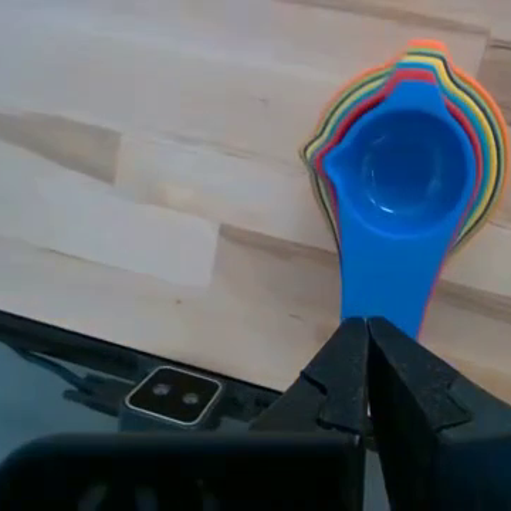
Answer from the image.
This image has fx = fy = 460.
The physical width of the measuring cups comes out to 7.9 centimeters.
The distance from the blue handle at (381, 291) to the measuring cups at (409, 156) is 5.7 centimeters.
